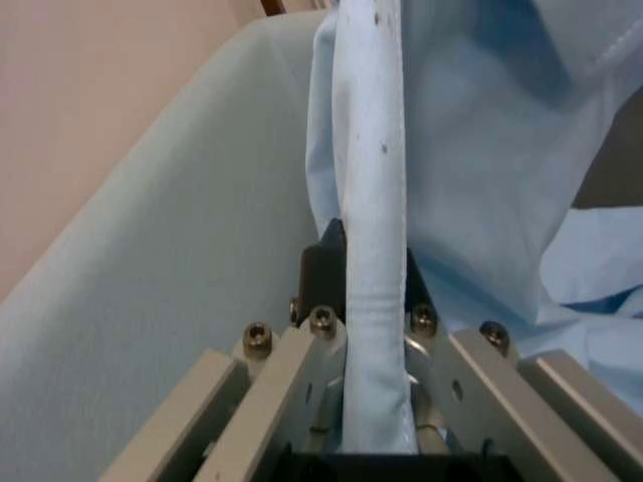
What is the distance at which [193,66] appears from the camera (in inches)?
25.92

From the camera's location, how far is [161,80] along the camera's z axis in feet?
1.929

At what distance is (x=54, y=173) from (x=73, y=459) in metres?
0.283

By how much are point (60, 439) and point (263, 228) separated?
36.5 centimetres

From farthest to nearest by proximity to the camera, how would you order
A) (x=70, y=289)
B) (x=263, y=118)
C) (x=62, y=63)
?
(x=263, y=118)
(x=62, y=63)
(x=70, y=289)

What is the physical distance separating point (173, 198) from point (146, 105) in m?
0.204

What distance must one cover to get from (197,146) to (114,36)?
0.206m

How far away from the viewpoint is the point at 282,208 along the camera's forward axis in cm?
65.5

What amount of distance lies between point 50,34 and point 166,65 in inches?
7.23

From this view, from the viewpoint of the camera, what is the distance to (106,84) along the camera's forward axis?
50.1cm

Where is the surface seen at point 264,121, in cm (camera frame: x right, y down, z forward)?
(-10.6, -17.9, 64.1)

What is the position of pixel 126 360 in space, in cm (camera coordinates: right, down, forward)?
(-20.8, 9.6, 34.9)

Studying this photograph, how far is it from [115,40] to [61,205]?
8.97 inches

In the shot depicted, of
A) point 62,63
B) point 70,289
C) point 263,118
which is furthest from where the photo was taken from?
point 263,118

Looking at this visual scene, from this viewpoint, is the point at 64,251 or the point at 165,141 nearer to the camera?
the point at 64,251

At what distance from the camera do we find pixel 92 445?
1.018ft

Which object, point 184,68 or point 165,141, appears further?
point 184,68

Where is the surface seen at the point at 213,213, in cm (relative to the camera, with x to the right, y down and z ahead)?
(-16.0, -3.3, 49.5)

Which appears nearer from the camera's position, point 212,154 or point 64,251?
point 64,251

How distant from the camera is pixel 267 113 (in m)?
0.653

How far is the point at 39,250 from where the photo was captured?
40.2 cm

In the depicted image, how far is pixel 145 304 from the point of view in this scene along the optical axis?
1.241 feet

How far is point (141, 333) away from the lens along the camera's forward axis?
36.8 centimetres
